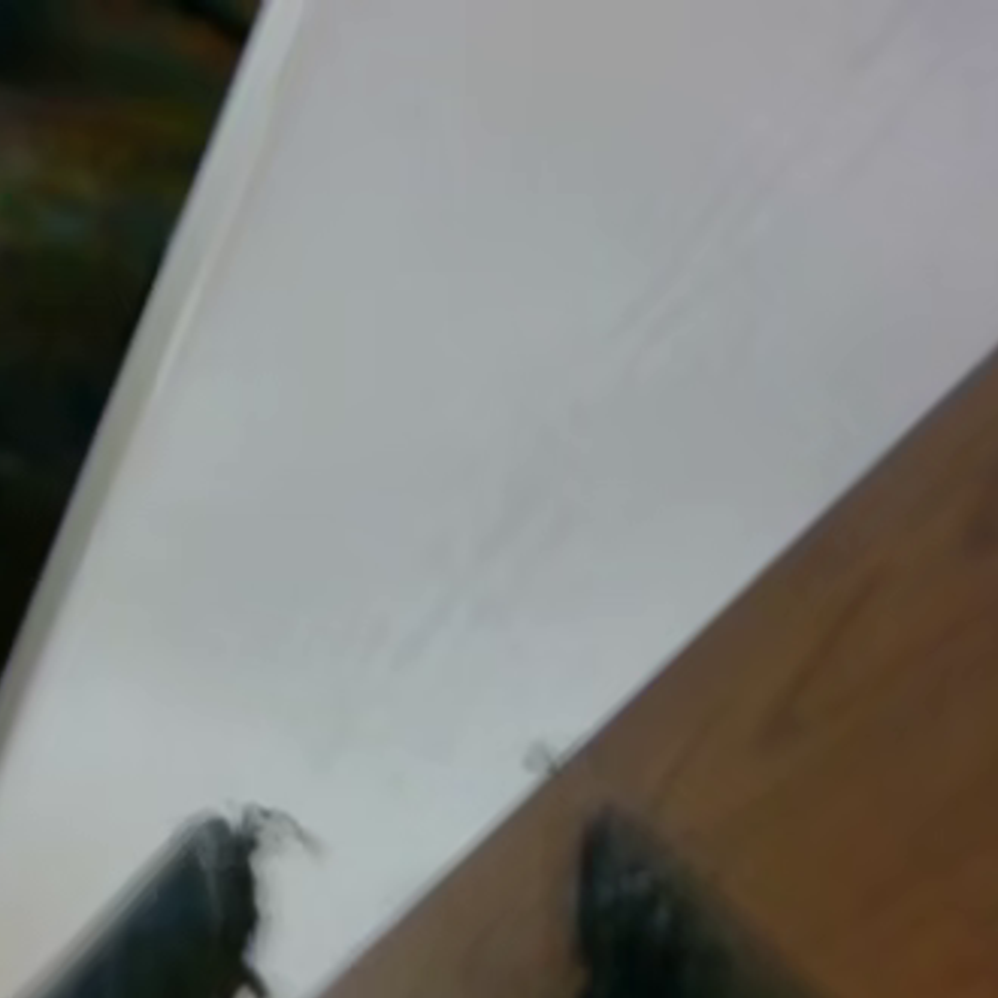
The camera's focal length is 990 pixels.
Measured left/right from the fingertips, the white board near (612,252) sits 0.103 m to the right.
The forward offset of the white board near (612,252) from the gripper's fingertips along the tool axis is 0.411 m.
